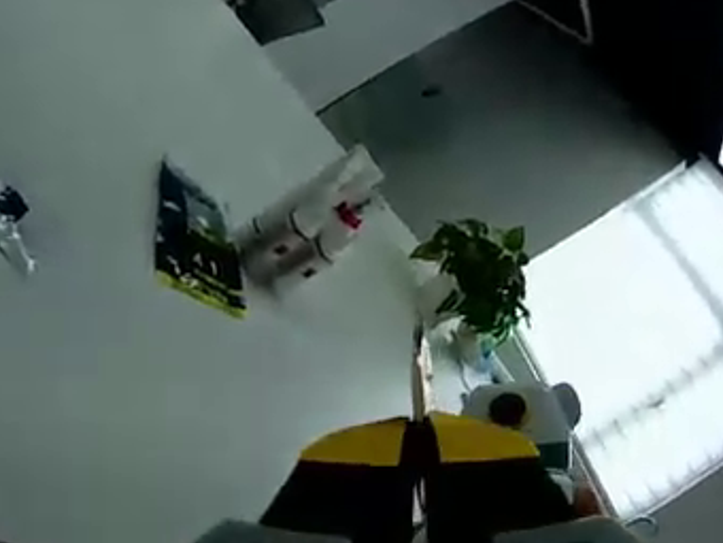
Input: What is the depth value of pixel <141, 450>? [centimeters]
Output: 25.6 centimeters
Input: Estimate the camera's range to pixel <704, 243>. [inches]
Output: 87.9 inches
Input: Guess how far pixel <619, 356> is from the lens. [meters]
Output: 2.286 meters
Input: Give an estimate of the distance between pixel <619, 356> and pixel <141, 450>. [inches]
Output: 103.9 inches
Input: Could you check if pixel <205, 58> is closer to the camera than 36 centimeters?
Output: no
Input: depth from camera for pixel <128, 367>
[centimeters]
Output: 28.4 centimeters
